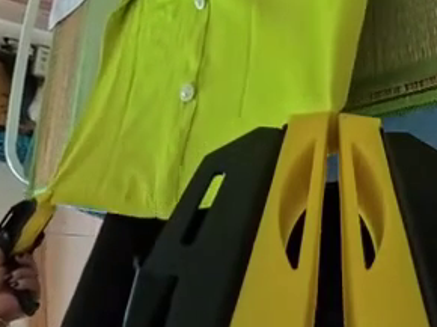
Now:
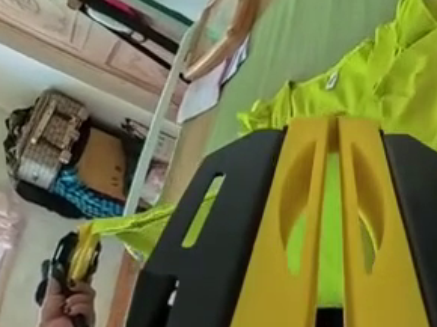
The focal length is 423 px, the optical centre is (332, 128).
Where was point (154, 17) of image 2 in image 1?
out of view
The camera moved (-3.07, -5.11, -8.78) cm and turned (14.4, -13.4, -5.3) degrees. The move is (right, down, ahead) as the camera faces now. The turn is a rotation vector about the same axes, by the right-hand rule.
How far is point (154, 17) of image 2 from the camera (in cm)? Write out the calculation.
Match in image 1: out of view, so can't triangulate
Depth ≈ 186.6 cm
